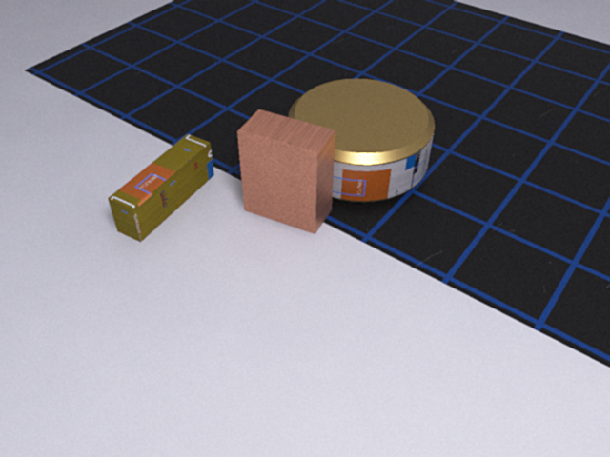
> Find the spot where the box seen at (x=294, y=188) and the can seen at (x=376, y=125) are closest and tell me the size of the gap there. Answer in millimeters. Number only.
6
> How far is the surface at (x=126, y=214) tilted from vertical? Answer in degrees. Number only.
0
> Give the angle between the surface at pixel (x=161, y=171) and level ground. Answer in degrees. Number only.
0
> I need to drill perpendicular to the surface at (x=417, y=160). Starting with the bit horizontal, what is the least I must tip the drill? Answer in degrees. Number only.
0
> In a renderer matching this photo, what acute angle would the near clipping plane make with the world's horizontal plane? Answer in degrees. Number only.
46
